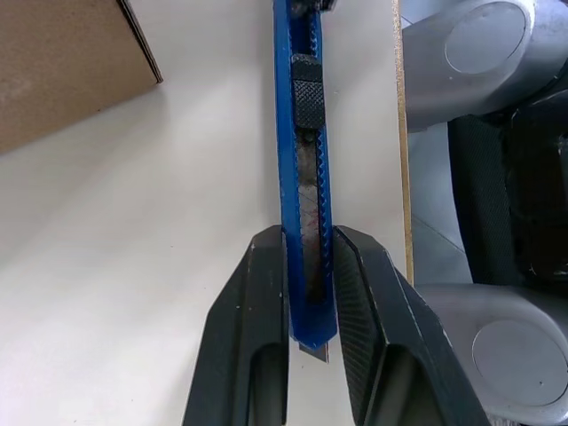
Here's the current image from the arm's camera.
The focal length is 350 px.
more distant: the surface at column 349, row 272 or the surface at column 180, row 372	the surface at column 180, row 372
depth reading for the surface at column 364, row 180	11.8 centimetres
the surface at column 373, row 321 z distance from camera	6.2 centimetres
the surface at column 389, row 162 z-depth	11.9 centimetres
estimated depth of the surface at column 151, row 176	11.2 centimetres
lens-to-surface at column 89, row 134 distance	11.2 centimetres
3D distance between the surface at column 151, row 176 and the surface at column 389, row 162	7.9 centimetres
